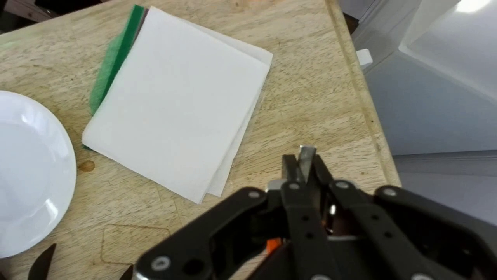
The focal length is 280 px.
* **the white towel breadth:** 0.151 m
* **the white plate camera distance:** 0.299 m
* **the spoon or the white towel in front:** The spoon
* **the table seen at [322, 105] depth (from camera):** 0.308 m
